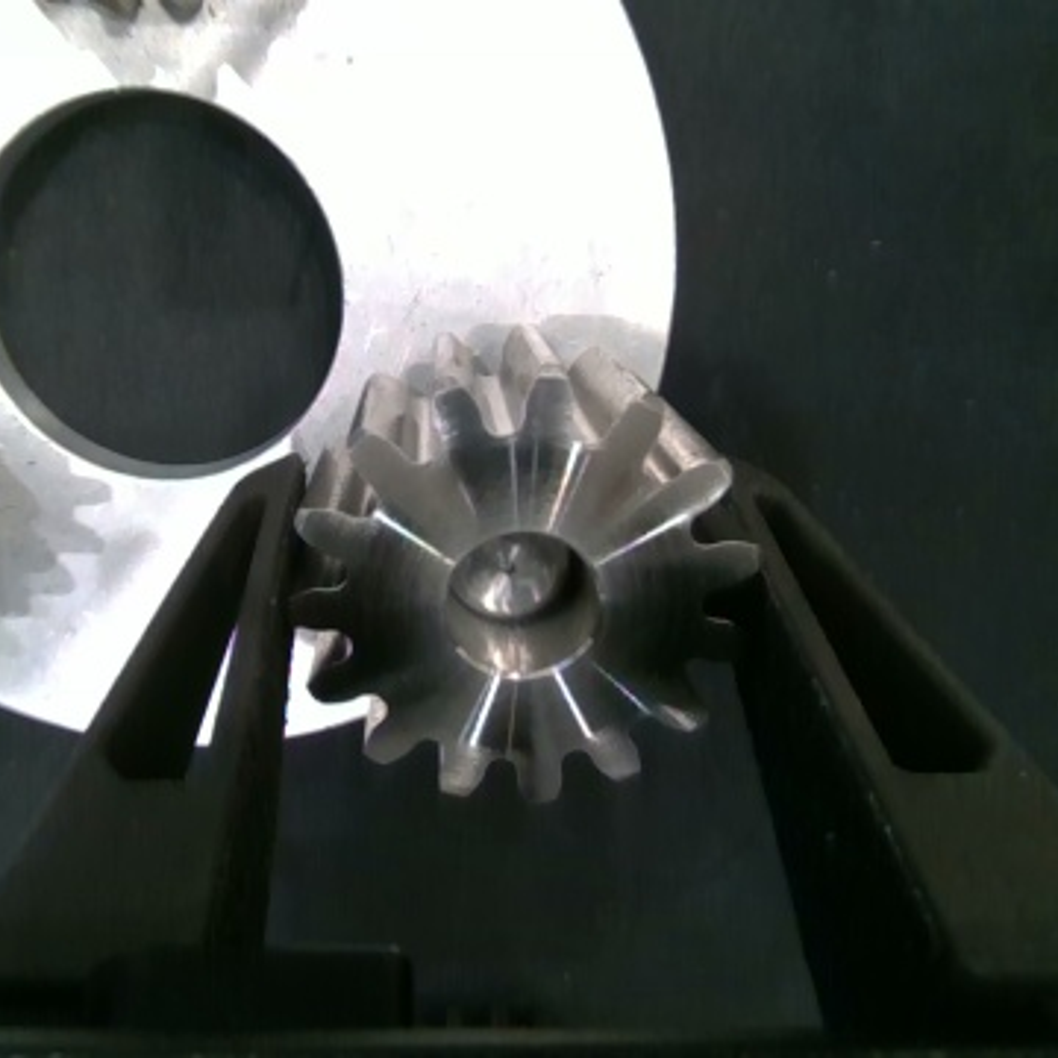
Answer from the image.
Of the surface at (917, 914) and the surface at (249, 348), the surface at (917, 914) is higher.
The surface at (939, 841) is 7.7 cm above the table.
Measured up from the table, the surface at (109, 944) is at 8.4 cm.
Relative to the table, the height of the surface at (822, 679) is 6.0 cm.
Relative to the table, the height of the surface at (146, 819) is 7.5 cm.
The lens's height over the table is 13.5 cm.
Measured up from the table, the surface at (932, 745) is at 6.4 cm.
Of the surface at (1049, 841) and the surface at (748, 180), the surface at (1049, 841) is higher.
